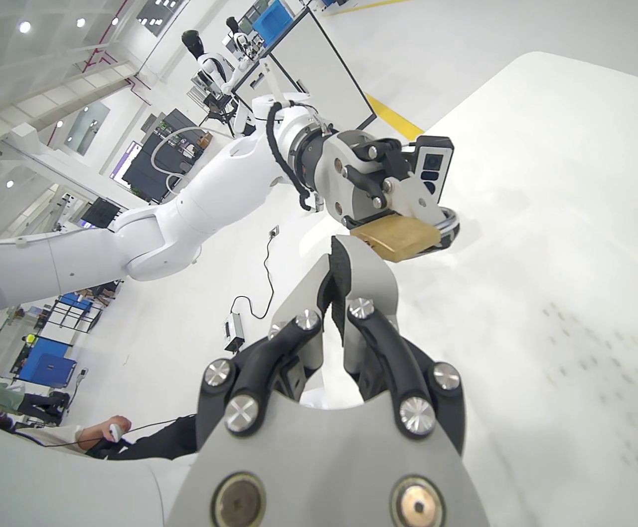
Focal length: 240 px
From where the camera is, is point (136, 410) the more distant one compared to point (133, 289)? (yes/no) No.
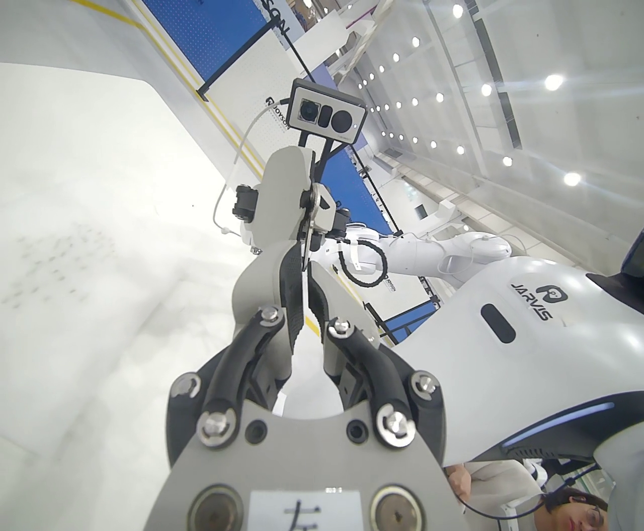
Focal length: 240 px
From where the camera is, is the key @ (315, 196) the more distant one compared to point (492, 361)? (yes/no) No.
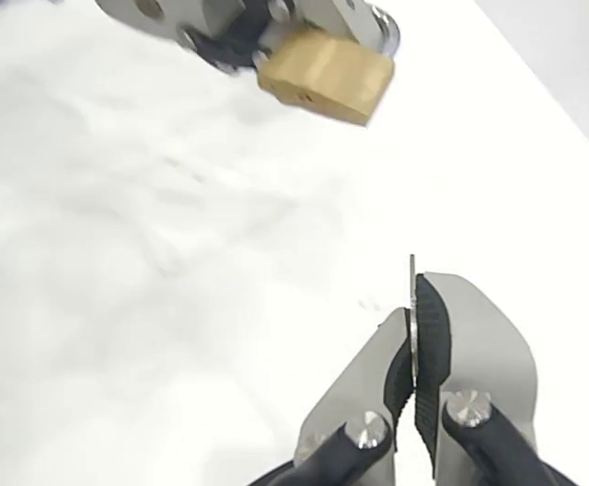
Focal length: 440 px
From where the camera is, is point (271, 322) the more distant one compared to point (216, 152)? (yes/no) No.
